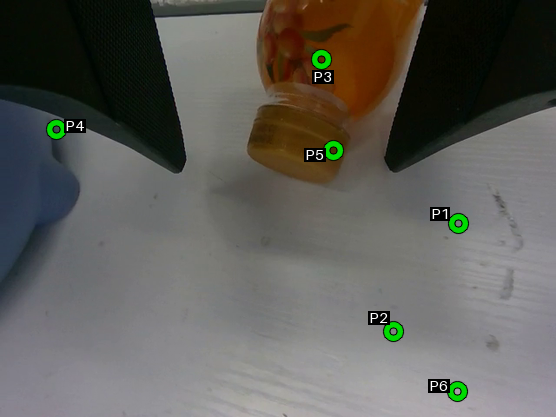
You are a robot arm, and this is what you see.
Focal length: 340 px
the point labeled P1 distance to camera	13.3 cm
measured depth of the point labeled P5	13.6 cm
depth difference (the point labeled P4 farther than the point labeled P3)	9.1 cm
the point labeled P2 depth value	12.3 cm
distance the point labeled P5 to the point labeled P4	18.2 cm
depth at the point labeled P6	11.1 cm
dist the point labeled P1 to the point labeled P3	8.3 cm
